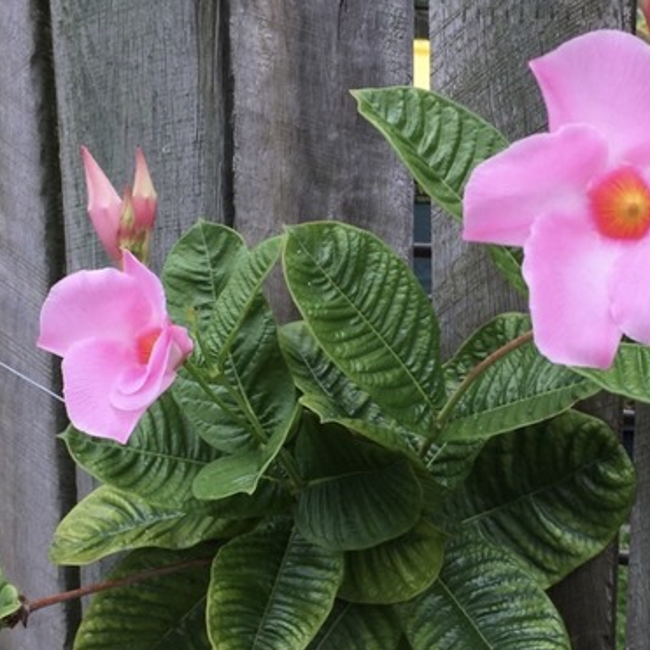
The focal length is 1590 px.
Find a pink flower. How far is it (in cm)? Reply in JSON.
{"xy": [633, 204], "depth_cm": 44.0}
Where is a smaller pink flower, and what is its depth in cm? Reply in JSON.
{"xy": [113, 346], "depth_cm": 49.2}
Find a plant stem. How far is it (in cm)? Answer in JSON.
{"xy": [107, 586], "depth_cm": 59.8}
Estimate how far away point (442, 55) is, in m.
0.62
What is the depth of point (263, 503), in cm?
57.9
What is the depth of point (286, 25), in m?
0.63
